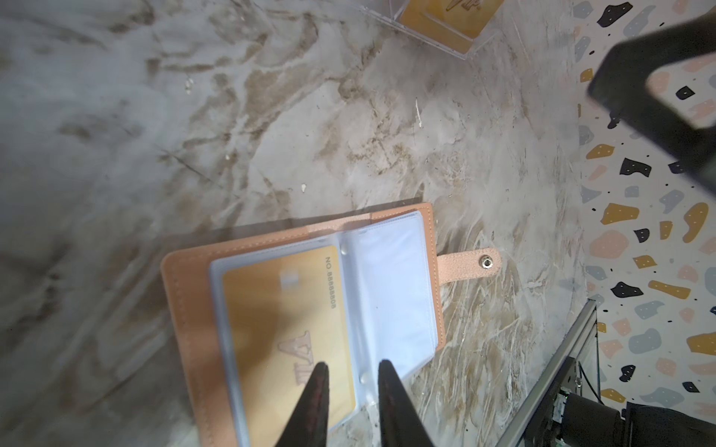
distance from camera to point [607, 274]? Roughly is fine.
I'd estimate 0.54 m.

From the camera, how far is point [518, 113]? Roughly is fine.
Close to 0.30 m.

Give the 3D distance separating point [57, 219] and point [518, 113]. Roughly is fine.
Best guess: 0.39 m.

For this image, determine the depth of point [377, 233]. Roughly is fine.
That's 0.15 m.

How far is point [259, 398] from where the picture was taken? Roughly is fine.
Its depth is about 0.11 m.

